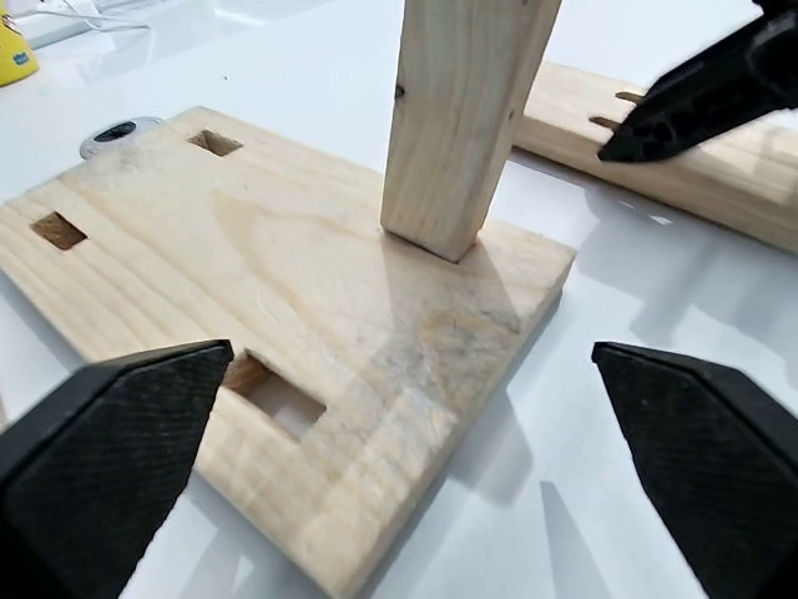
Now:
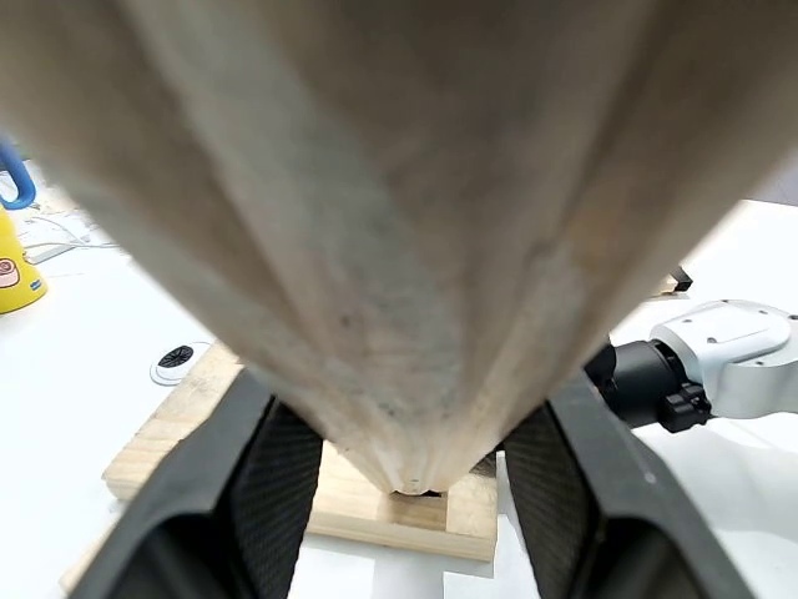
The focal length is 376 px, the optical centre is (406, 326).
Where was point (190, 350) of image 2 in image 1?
[133, 125]
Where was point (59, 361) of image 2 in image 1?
[7, 128]
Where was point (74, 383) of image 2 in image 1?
[7, 149]
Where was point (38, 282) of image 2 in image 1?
[24, 56]
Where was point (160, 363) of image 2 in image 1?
[96, 138]
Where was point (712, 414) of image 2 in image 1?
out of view
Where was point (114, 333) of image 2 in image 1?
[69, 104]
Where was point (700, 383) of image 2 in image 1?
out of view
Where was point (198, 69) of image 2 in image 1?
out of view
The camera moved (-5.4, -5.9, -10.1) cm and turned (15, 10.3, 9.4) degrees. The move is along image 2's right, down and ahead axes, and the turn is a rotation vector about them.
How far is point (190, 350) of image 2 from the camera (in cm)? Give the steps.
In image 1: (133, 125)
Lens distortion: small
With the camera's turn undone = (133, 125) rotated by (-15, -10.3, -9.4) degrees = (21, 270)
Disparity in x = 21 - 190 = -169 px
Pixels from centre = 21 - 406 = -385 px
Depth = (focal length * move right - pixels from centre * move ahead) / disparity = (376 * (-5.4) - (-385) * (-10.1)) / (-169) = (-2030.4 - 3888.5) / (-169) = -5918.9 / (-169) = 35.0 cm
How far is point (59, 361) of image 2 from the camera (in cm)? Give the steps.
In image 1: (7, 128)
Lens distortion: too large to triangulate
Estimated depth ~ 35.4 cm
